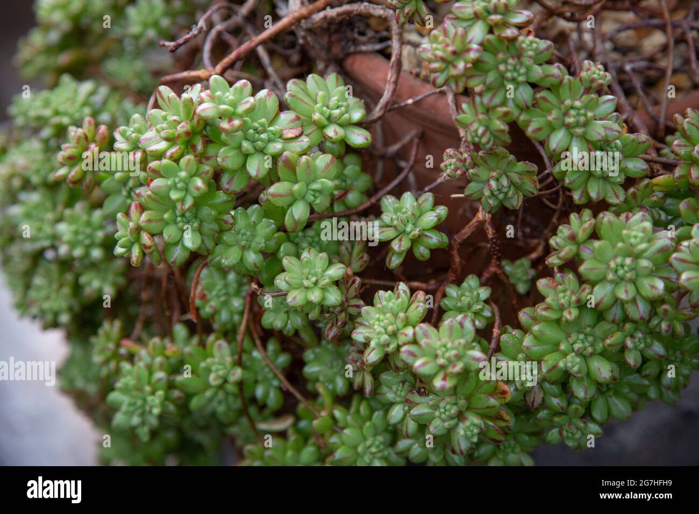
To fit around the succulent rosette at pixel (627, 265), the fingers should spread 30 millimeters.
